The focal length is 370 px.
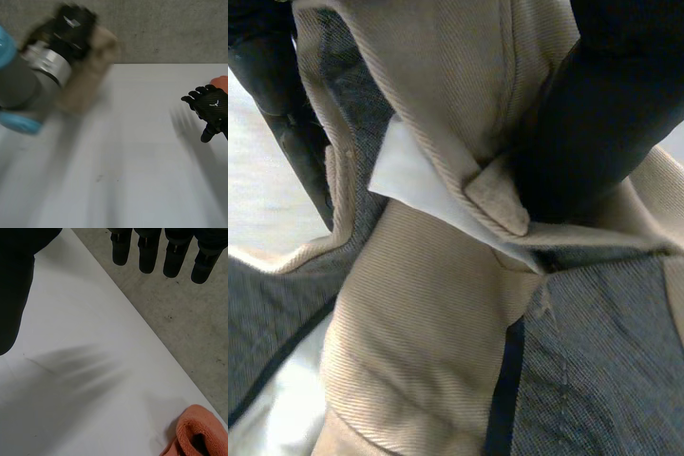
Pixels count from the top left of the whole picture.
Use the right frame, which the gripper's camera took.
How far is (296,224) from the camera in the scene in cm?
56.3

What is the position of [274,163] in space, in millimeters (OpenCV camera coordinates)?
(-286, -101, 581)

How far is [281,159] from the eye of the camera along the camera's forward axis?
23.00 inches

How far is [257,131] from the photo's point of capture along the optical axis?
0.588 m

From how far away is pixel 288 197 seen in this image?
57.1cm

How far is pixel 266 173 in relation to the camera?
0.573 m

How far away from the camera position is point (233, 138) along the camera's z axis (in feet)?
1.889

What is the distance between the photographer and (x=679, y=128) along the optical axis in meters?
0.846

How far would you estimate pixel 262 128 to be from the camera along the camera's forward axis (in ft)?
1.942

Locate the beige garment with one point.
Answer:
(428, 334)
